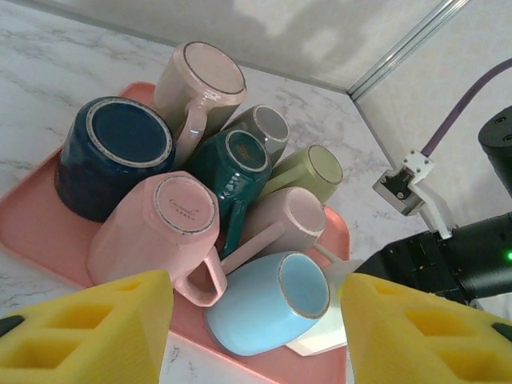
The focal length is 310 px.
In the image, the sideways direction away from the pink mug seen at (162, 227) for the gripper is right.
With respect to the pink tray seen at (42, 232), the fingertips show up on the right side of the frame.
The side of the image the handle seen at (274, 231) must move toward to reach the pink mug seen at (162, 227) is the left.
The vertical direction in the picture that takes the light blue mug seen at (274, 299) to the handle is up.
